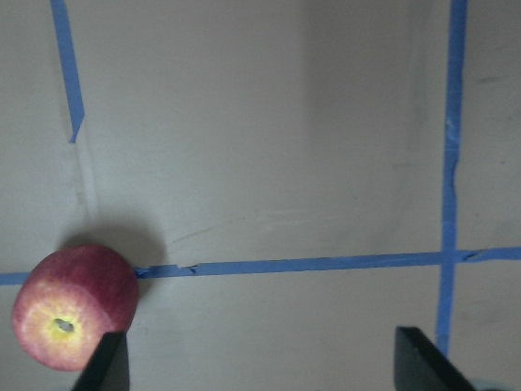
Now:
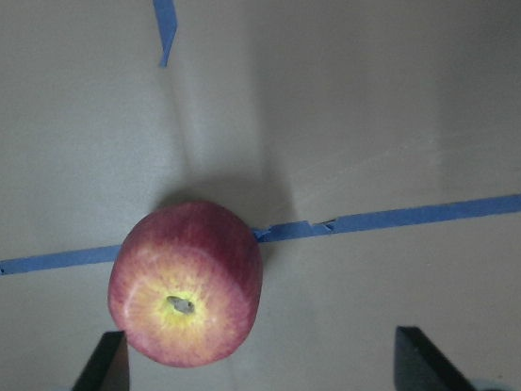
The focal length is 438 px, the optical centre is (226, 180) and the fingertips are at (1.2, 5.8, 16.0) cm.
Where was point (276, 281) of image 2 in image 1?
[152, 308]
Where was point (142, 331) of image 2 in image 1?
[34, 343]
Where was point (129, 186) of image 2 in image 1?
[42, 227]
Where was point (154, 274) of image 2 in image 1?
[45, 303]
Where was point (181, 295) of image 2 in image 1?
[64, 318]
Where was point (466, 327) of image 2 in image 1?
[292, 351]
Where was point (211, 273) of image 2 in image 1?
[86, 304]
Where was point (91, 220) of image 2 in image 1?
[10, 251]
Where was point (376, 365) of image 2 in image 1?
[225, 376]
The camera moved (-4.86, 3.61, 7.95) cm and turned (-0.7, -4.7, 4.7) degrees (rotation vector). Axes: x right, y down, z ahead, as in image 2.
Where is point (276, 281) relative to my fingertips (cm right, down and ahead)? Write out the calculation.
Match in image 1: (152, 308)
Lens distortion: small
Corrected for the turn = (152, 308) rotated by (0.7, 4.7, -4.7) degrees = (199, 305)
Shift in x = 199 − 276 = -77 px
Pixels from centre = 199 − 226 = -27 px
Depth = (focal length × move right − pixels from centre × move ahead) / shift = (438 × (-4.86) − (-27) × 7.95) / (-77) = (-2128.68 − (-214.65)) / (-77) = -1914.03 / (-77) = 24.9 cm
Right of the camera = (x − centre x) × depth / focal length = (276 − 226) × 24.9 / 438 = 2.8 cm
Down from the camera = (y − centre y) × depth / focal length = (281 − 180) × 24.9 / 438 = 5.7 cm
Offset = (right, down, depth) − fingertips = (2.8, 5.7, 24.9) − (1.2, 5.8, 16.0) = (1.6, -0.1, 8.9) cm
Between the fingers? no
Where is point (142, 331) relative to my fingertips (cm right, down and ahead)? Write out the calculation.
Match in image 1: (34, 343)
Lens distortion: small
Corrected for the turn = (34, 343) rotated by (0.7, 4.7, -4.7) degrees = (89, 345)
Shift in x = 89 − 142 = -53 px
Pixels from centre = 89 − 226 = -137 px
Depth = (focal length × move right − pixels from centre × move ahead) / shift = (438 × (-4.86) − (-137) × 7.95) / (-53) = (-2128.68 − (-1089.15)) / (-53) = -1039.53 / (-53) = 19.6 cm
Right of the camera = (x − centre x) × depth / focal length = (142 − 226) × 19.6 / 438 = -3.8 cm
Down from the camera = (y − centre y) × depth / focal length = (331 − 180) × 19.6 / 438 = 6.8 cm
Offset = (right, down, depth) − fingertips = (-3.8, 6.8, 19.6) − (1.2, 5.8, 16.0) = (-5.0, 1.0, 3.6) cm
Between the fingers? no
